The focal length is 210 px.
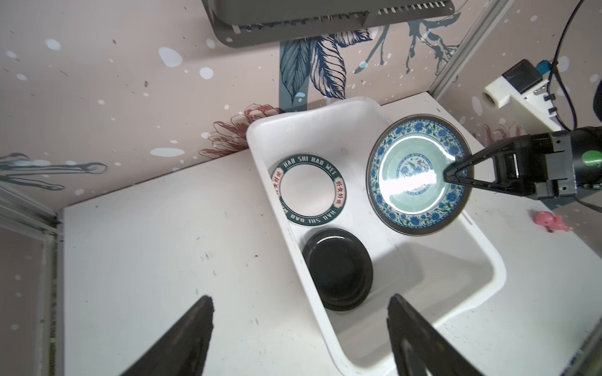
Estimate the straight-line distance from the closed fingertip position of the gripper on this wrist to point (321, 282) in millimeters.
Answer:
356

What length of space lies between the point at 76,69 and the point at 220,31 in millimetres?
249

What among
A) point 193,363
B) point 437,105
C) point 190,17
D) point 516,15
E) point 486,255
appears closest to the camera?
point 193,363

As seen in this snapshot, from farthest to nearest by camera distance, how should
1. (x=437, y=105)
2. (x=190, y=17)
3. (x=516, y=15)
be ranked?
(x=437, y=105) > (x=516, y=15) > (x=190, y=17)

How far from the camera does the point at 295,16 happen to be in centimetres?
23.1

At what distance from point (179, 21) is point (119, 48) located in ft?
0.309

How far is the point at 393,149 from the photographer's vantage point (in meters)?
0.286

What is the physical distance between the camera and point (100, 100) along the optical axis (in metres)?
0.350

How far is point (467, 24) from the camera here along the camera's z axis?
0.634m

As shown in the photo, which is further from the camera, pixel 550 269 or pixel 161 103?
pixel 550 269

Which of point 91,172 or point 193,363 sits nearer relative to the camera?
point 193,363

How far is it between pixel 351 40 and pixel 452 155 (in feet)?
1.190

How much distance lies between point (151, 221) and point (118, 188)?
0.421 feet

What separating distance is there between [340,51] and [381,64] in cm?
17.2

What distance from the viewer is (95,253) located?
40.9cm

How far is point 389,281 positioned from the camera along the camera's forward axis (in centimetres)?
44.6

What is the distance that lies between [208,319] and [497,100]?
0.353 metres

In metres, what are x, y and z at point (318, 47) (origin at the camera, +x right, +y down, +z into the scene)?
(0.043, -0.285, 0.476)

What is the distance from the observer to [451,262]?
0.403 m

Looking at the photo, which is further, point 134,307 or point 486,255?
point 134,307

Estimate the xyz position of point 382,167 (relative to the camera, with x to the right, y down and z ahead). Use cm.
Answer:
(11.1, -2.0, 28.4)

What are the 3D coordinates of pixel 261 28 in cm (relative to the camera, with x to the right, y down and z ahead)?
(-4.4, -16.9, 24.7)

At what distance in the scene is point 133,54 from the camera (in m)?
0.326

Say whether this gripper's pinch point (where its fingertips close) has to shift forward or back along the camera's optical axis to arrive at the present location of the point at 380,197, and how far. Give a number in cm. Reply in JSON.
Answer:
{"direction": "forward", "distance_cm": 18.9}

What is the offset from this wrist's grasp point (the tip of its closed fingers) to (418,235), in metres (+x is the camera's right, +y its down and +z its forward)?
(0.162, 0.015, 0.192)

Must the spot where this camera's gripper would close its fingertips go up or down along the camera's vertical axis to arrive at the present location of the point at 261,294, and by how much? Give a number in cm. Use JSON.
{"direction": "down", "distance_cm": 15.1}

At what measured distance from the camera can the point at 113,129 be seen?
0.393 metres
